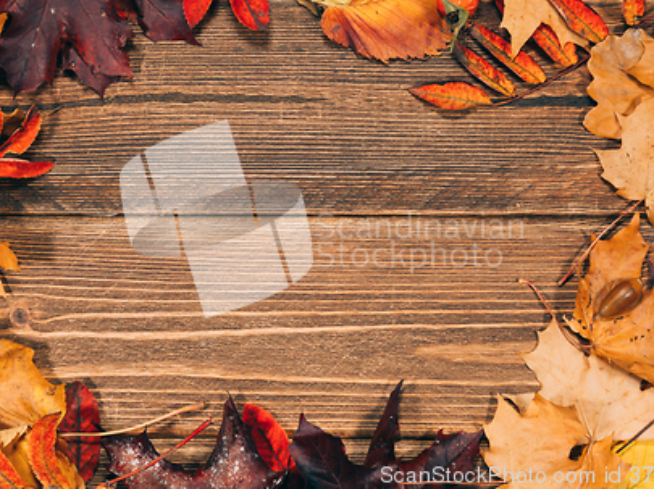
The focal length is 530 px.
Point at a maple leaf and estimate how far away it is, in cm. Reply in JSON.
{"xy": [380, 455], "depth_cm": 25.1}
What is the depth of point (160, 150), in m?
0.27
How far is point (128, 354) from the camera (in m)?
0.27
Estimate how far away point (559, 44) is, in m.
0.27
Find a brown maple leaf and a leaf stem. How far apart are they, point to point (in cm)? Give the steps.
Brown maple leaf: pixel (546, 447), depth ≈ 25.6 cm
Leaf stem: pixel (136, 426), depth ≈ 25.9 cm
Difference in the image plane ≈ 19.9 cm
Depth difference = 25.9 − 25.6 = 0.3 cm
Total distance = √(difference in the image plane² + depth difference²) = √(19.9² + 0.3²) = 19.9 cm
